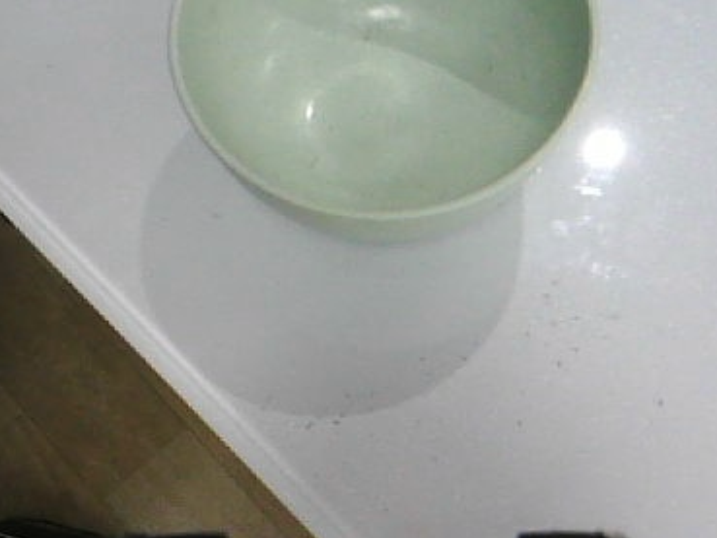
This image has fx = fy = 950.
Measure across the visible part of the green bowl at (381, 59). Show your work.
True size ≈ 12.6 cm
Edges: (173, 67), (585, 67)
Apparent size = 585 - 173 = 412 px
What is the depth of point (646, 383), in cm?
32.3
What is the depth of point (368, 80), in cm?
36.2
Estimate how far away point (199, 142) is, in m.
0.359
